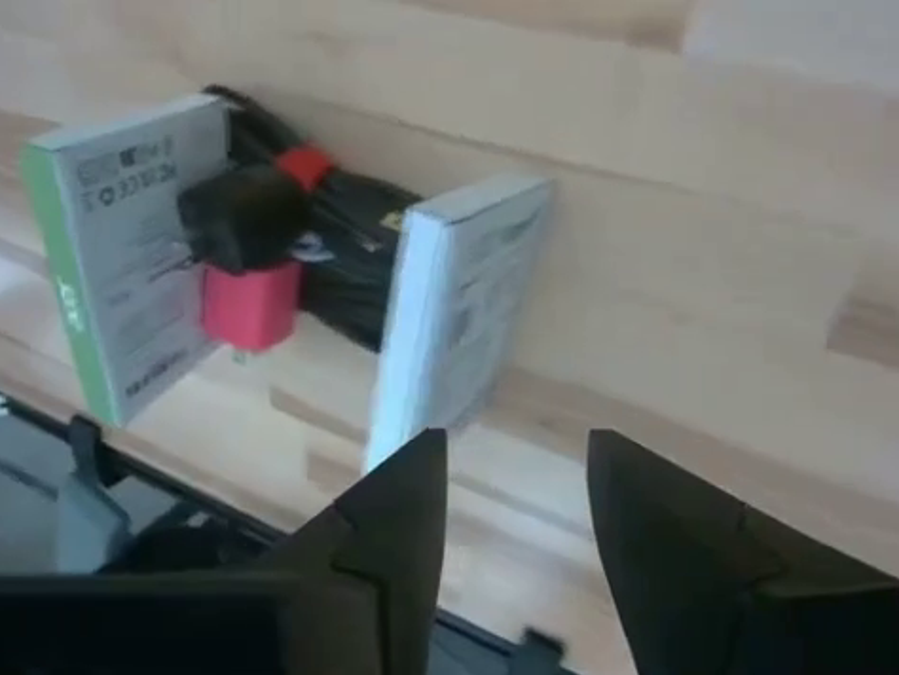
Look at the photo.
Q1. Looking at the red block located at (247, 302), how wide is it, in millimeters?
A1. 42 millimeters or so.

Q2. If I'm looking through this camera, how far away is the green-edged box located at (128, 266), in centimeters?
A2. About 22.8 centimeters from the camera.

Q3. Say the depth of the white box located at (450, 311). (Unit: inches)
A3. About 7.8 inches.

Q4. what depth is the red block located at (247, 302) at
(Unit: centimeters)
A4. It's about 26.4 centimeters away.

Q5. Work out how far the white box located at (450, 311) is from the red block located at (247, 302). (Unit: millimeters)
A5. Around 110 millimeters, point to point.

